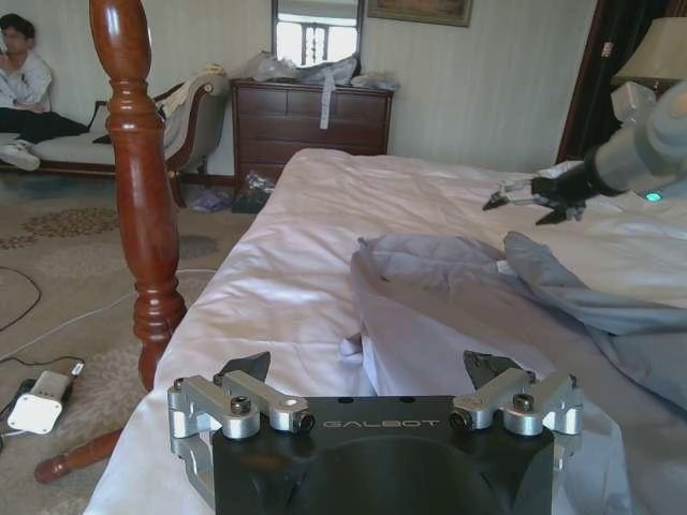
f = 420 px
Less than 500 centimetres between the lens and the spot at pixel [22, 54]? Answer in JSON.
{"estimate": true}
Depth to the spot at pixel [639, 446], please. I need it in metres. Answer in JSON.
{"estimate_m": 0.389}
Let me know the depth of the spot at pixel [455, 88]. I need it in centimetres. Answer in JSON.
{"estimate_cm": 351.9}
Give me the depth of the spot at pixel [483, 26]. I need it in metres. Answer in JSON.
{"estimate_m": 3.342}
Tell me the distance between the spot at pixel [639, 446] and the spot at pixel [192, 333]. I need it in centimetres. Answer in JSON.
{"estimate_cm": 47.0}
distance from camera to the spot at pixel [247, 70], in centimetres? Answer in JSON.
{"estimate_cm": 306.9}
